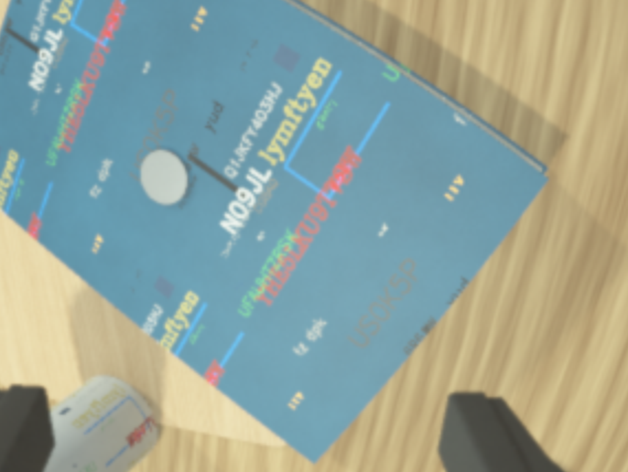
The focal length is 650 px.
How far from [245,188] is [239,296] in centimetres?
4.7

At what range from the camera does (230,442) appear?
1.060ft

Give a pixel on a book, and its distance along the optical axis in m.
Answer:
[269,146], 0.244 m

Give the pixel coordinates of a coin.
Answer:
(164, 177)

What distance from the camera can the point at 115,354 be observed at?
331 millimetres

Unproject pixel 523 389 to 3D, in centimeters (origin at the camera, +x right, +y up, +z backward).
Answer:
(8.9, -6.3, -26.0)

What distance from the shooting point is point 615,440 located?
0.25m

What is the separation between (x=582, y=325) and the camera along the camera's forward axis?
0.800 ft

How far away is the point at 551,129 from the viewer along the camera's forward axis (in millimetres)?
228

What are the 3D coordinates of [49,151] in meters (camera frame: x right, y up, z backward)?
(-0.122, 0.040, -0.281)

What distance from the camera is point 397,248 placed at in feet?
0.78

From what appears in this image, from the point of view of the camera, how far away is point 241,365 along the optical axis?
27.8 cm

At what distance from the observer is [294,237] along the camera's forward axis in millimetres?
251
